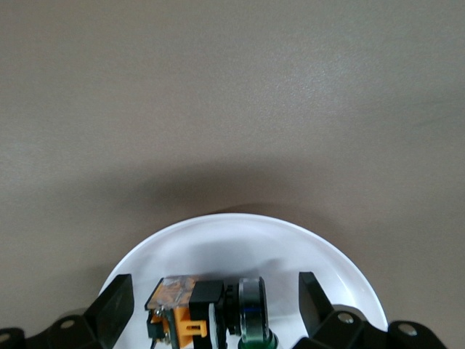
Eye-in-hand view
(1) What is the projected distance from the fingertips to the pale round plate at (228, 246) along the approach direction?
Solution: 1.4 centimetres
